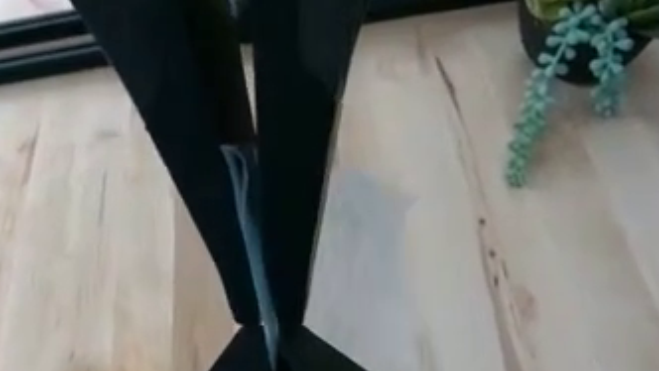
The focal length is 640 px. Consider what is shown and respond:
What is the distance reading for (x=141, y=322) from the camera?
43.8cm

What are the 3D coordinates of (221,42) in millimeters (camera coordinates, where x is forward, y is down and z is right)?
(104, -23, -18)

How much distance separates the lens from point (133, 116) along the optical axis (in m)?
0.567

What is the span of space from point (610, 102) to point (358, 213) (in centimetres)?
20.1

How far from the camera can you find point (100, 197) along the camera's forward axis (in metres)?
0.512

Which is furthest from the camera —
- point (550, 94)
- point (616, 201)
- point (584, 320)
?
point (550, 94)

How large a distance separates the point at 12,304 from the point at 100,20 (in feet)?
1.427

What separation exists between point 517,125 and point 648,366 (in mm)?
193

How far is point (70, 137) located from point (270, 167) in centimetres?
51.6

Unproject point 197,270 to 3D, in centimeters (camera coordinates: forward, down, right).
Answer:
(46.3, 6.3, -9.8)

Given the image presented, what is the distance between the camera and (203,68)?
91 millimetres

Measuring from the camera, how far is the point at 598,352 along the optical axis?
415 millimetres

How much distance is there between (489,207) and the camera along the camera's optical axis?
1.590 feet

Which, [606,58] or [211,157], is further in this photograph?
[606,58]

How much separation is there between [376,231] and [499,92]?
0.541 ft

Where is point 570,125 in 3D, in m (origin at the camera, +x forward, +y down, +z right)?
(0.528, -0.043, 0.178)

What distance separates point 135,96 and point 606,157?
18.64 inches

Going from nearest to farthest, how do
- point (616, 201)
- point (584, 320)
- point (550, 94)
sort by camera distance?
point (584, 320) < point (616, 201) < point (550, 94)

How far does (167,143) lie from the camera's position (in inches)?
3.60

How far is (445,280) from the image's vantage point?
44.9 centimetres

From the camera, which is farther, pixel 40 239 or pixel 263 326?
pixel 40 239

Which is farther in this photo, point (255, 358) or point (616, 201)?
point (616, 201)

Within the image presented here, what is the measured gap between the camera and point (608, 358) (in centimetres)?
41.2
